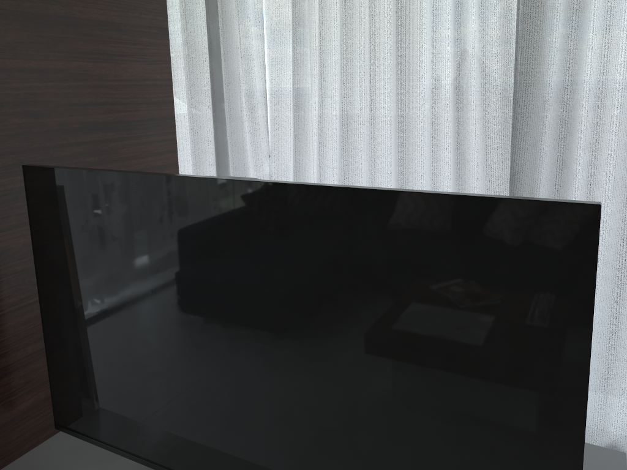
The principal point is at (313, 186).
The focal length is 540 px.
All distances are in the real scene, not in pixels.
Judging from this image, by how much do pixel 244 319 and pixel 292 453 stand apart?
28 cm

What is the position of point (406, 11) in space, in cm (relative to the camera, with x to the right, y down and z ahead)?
(36, -69, 213)

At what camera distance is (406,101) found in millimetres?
2193

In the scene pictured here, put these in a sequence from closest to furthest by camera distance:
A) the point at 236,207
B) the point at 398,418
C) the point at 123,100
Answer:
the point at 398,418 → the point at 236,207 → the point at 123,100

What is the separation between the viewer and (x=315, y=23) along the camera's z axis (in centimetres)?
239

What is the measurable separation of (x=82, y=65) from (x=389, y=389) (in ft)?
3.99

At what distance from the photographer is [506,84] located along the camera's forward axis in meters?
2.02

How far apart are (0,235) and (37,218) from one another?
135 millimetres

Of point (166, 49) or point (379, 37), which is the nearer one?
point (166, 49)

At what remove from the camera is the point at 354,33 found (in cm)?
227

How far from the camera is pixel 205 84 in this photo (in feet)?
8.93

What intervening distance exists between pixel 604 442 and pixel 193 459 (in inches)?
65.5

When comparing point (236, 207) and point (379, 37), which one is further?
point (379, 37)

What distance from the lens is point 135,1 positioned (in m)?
1.70

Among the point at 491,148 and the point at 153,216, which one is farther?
the point at 491,148

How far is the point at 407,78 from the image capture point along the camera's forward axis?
2176mm

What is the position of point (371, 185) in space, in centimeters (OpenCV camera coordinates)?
(25, -1, 234)

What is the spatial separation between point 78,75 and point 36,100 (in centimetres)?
15

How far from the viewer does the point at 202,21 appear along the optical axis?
8.77ft

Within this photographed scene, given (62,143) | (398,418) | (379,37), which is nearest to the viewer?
(398,418)

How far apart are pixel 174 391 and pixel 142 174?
1.58ft

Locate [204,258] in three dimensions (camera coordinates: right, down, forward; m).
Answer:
(-0.22, 0.14, 1.08)

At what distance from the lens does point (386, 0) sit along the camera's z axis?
2.23m
